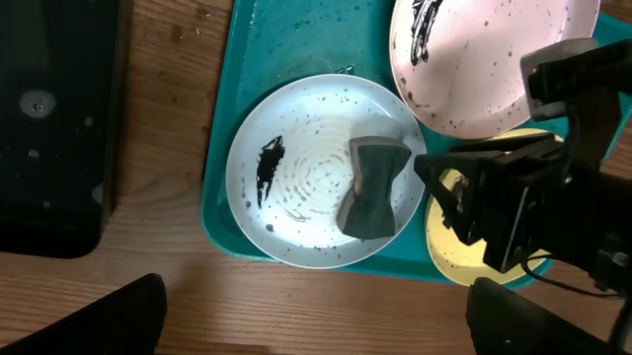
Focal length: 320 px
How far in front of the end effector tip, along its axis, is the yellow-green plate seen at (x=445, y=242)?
223 mm
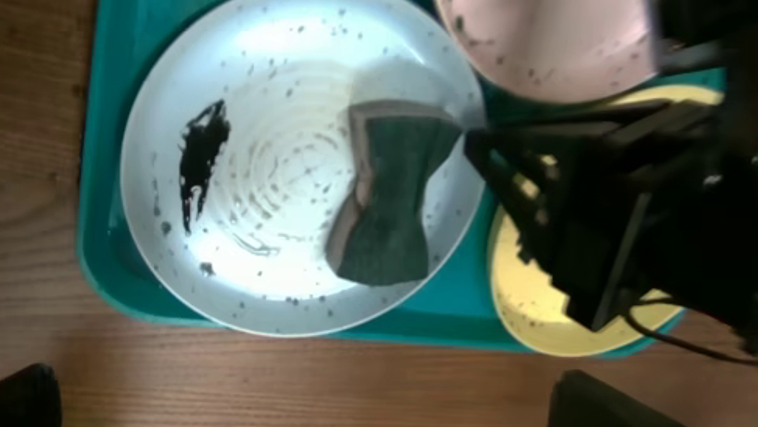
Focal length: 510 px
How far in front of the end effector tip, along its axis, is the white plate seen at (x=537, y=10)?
208 mm
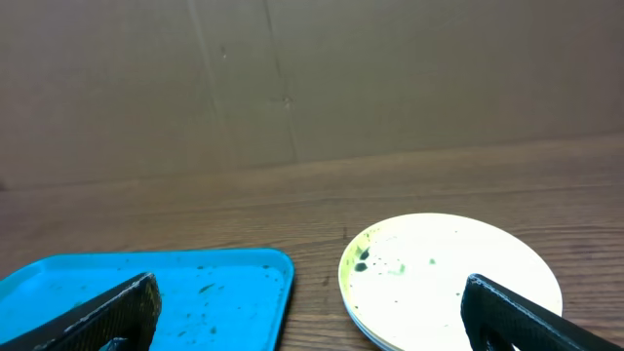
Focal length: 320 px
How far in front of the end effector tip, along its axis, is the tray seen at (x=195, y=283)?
215 mm
